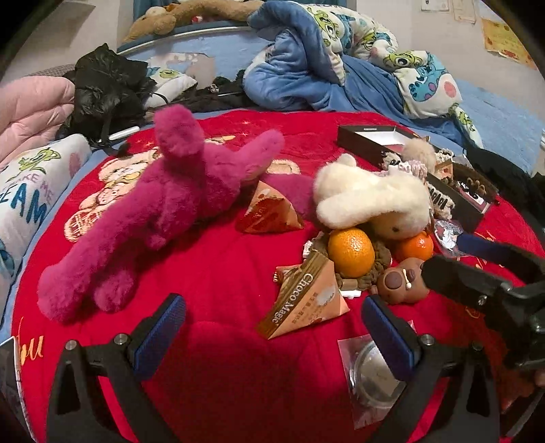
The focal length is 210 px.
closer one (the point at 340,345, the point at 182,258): the point at 340,345
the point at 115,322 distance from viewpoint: 107 millimeters
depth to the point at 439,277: 76 millimeters
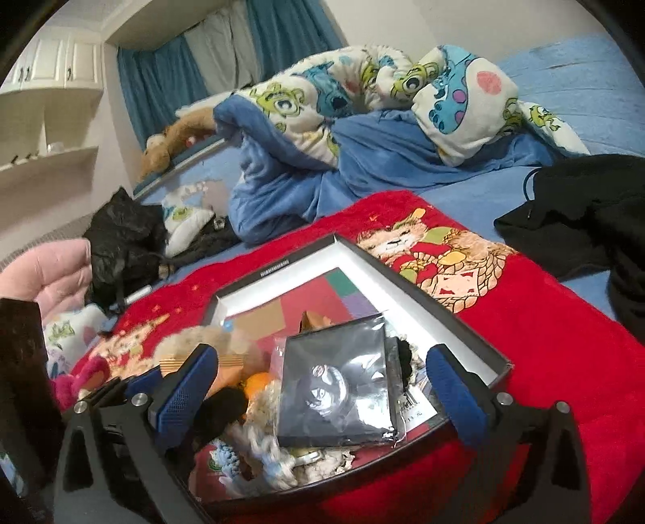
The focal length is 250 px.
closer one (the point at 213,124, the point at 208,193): the point at 213,124
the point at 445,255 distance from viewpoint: 256 millimeters
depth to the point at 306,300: 291 millimeters
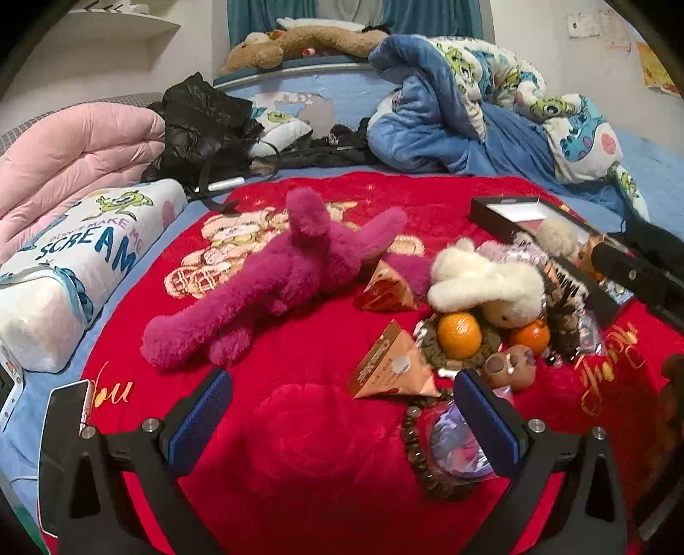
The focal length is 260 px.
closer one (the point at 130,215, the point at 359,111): the point at 130,215
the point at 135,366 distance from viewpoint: 173 millimeters
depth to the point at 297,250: 191 millimeters
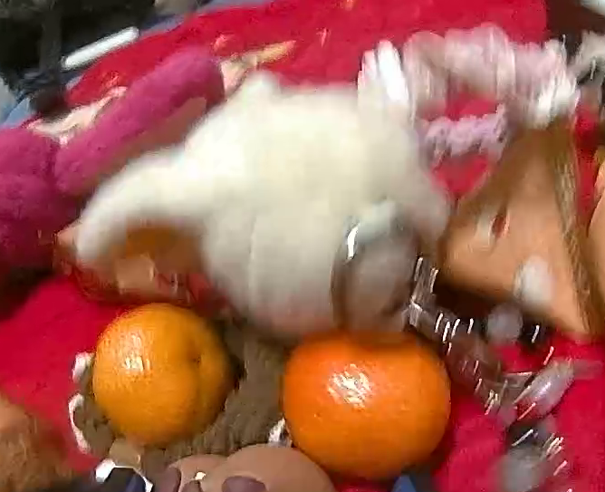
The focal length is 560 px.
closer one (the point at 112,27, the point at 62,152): the point at 62,152
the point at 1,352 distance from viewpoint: 206 millimeters
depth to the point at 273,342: 138 millimeters
